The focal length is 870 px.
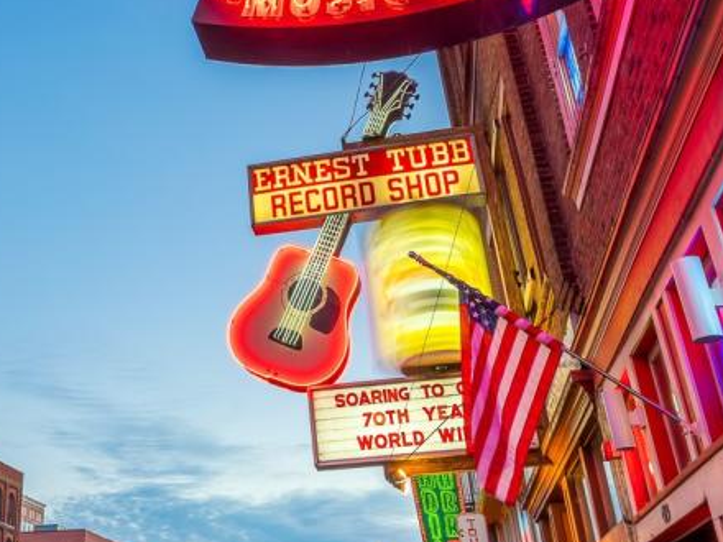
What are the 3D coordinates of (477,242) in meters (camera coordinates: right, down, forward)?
(1.53, -0.42, 13.58)

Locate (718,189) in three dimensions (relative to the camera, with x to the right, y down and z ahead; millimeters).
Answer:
(2186, -524, 6328)

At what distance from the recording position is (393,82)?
1681 cm

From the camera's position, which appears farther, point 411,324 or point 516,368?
point 411,324

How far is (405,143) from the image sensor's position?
12.3m

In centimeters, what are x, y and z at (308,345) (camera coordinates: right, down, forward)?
(-82, 101, 1191)

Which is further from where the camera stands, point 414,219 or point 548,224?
point 414,219

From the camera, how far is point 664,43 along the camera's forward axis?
6655 millimetres

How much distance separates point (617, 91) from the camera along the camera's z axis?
26.5ft

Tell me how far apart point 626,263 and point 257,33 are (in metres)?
4.14

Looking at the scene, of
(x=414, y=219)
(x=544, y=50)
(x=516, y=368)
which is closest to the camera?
(x=516, y=368)

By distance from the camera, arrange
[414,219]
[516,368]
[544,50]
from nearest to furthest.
[516,368] < [544,50] < [414,219]

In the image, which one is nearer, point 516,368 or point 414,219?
point 516,368

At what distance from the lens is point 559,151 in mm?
11230

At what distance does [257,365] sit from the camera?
1166cm

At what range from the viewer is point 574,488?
13.0 m

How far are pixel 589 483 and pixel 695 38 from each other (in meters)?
7.29

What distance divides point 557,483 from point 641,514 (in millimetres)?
4441

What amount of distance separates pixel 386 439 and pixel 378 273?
117 inches

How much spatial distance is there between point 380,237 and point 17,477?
56.5 metres

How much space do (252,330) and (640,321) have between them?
542cm

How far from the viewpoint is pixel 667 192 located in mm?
7096

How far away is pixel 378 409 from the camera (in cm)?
1201
